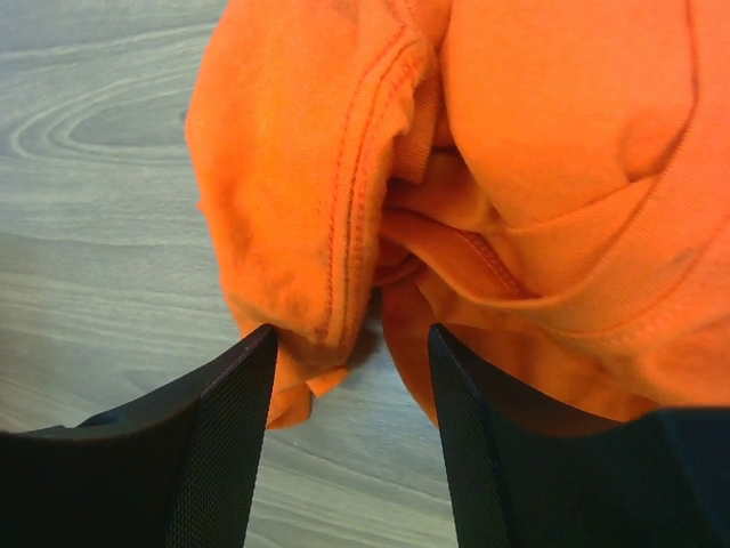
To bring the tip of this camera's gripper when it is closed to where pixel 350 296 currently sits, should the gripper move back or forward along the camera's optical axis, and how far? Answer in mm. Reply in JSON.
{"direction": "back", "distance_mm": 32}

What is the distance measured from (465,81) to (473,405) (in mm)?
70

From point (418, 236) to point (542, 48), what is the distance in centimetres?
5.5

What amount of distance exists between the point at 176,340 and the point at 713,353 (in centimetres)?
23.7

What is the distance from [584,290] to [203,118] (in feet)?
0.348

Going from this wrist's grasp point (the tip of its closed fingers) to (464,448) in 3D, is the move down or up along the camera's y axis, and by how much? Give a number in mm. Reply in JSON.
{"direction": "down", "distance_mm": 17}

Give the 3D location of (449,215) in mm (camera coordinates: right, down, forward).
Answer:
(23, -17, 123)

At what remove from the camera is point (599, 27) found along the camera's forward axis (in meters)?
0.092

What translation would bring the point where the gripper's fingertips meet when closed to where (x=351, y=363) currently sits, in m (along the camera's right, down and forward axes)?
(-0.001, 0.019, 0.050)

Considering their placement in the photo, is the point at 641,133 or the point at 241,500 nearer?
the point at 641,133

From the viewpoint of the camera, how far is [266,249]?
0.122 m

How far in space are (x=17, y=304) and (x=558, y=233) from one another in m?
0.366

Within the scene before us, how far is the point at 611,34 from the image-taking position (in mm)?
91

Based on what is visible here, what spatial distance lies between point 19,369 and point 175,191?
0.686ft

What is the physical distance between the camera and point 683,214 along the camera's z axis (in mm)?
87

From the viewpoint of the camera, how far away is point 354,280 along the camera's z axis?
0.375 feet

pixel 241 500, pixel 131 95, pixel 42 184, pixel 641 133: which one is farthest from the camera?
pixel 42 184

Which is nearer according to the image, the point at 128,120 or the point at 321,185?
the point at 321,185

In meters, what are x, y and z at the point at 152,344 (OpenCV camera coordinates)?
(-0.124, 0.039, 0.257)

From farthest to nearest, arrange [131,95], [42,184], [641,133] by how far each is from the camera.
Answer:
[42,184] > [131,95] > [641,133]

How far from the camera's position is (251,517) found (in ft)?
0.773

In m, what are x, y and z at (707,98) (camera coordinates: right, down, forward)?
(0.066, -0.034, 0.086)

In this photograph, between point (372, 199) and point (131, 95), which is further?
point (131, 95)

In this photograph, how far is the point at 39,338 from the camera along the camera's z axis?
309 mm

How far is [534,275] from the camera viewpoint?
108 mm

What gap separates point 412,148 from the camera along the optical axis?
4.37 inches

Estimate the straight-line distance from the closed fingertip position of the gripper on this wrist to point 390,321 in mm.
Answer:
28
